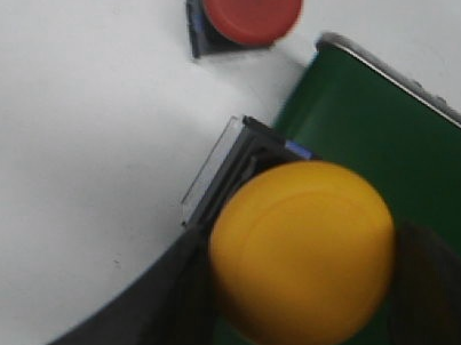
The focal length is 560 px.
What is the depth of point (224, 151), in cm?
15.7
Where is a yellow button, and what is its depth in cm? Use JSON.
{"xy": [302, 238], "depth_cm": 11.6}
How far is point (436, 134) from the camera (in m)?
0.234
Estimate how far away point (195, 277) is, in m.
0.108
